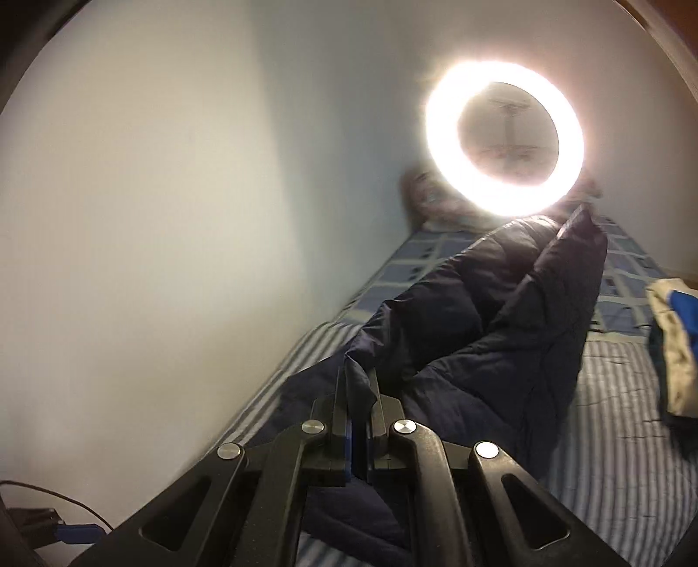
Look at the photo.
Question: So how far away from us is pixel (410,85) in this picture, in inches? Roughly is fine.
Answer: 33 inches

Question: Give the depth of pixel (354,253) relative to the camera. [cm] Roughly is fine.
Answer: 60 centimeters

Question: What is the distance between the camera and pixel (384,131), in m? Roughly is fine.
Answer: 0.67 meters

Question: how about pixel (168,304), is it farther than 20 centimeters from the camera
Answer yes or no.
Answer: yes

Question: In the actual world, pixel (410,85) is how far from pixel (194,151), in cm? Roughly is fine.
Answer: 101 centimeters

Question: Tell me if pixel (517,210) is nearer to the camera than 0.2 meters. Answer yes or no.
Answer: no

